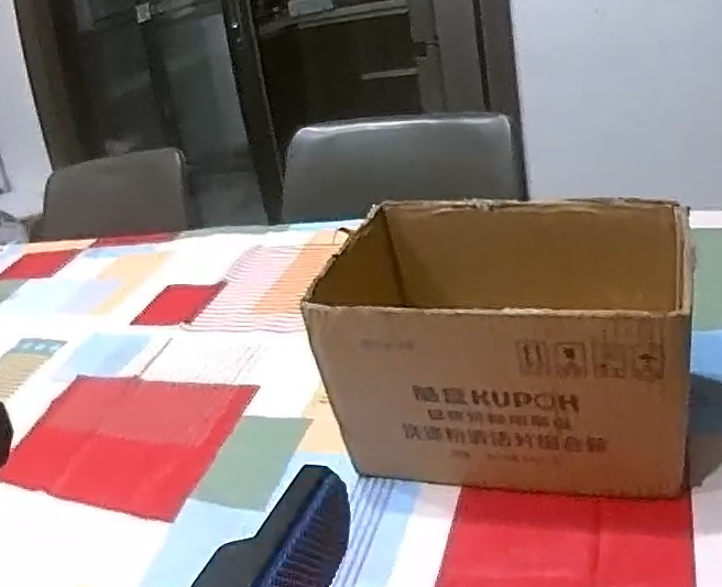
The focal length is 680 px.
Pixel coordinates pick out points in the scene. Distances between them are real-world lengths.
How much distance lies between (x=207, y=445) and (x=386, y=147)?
0.54 meters

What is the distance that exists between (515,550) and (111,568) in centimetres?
30.0

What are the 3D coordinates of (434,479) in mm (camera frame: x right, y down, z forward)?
(47, 129, 462)

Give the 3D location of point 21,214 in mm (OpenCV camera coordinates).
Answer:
(-1217, -260, 2168)

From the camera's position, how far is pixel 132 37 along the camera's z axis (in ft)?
6.33

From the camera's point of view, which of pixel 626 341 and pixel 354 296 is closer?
pixel 626 341

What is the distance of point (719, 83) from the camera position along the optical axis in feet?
4.30

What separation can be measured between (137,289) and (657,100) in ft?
3.83

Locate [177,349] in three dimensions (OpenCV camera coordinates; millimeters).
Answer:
(-203, 60, 725)

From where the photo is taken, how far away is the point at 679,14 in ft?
4.17

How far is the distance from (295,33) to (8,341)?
3159mm

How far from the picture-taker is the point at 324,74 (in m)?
3.73

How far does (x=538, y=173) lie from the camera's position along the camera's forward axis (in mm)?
1585

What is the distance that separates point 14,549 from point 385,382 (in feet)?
1.21

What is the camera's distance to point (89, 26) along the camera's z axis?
77.33 inches

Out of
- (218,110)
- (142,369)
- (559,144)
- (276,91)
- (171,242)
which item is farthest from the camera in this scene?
(276,91)

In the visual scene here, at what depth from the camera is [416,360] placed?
0.40 metres

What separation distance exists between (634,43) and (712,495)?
1.24m

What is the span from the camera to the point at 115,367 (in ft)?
2.38

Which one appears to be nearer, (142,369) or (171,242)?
(142,369)

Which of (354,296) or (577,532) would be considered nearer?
(577,532)

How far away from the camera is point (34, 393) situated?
71.7 centimetres

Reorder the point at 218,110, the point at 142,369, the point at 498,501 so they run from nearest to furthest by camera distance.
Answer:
the point at 498,501 → the point at 142,369 → the point at 218,110
